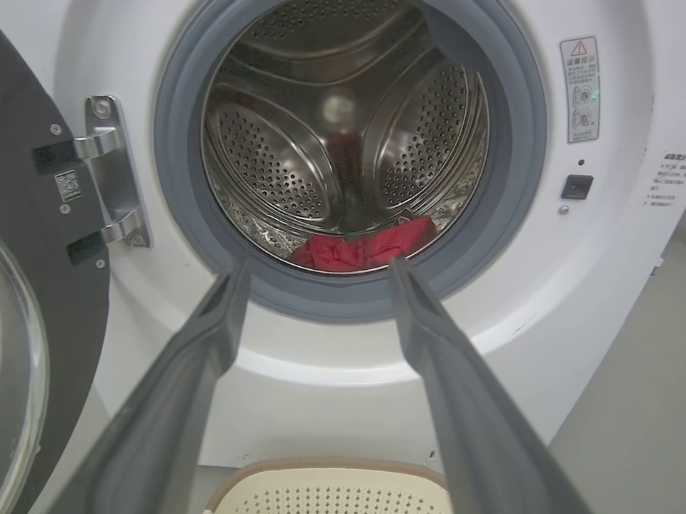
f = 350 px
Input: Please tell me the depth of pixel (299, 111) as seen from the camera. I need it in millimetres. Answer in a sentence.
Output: In this image, the depth of pixel (299, 111) is roughly 625mm.
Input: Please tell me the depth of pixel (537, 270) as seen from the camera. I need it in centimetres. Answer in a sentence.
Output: From the viewpoint of this photo, pixel (537, 270) is 36.6cm away.
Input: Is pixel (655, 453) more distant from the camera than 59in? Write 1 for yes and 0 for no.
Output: 0
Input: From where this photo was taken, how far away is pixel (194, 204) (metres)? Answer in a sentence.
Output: In camera coordinates, pixel (194, 204) has a depth of 0.324m.
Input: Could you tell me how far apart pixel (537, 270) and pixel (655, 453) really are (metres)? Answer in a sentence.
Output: From pixel (537, 270) to pixel (655, 453) it is 0.535m.
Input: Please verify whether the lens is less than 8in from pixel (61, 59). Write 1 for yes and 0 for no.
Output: 0
